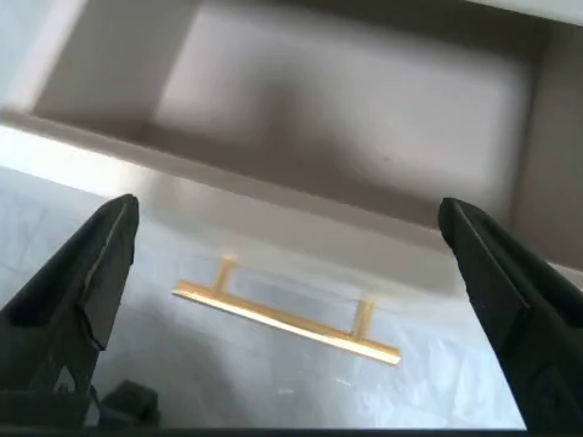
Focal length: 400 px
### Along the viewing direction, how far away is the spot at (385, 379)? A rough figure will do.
The camera is separated from the spot at (385, 379) by 0.68 m.

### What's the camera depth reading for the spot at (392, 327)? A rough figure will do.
Judging by eye, the spot at (392, 327) is 0.69 m from the camera.

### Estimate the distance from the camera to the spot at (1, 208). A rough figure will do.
The range from the camera to the spot at (1, 208) is 0.73 m.

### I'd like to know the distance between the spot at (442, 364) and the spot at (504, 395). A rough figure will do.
The actual distance between the spot at (442, 364) and the spot at (504, 395) is close to 0.11 m.

